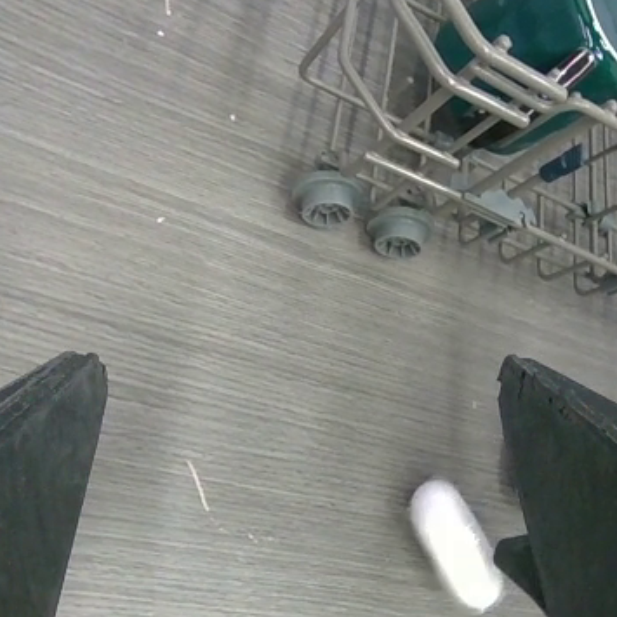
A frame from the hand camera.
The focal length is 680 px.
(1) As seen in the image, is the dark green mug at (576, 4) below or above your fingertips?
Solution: above
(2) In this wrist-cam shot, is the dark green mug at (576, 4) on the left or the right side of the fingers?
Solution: right
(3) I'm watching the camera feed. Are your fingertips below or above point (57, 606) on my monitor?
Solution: above
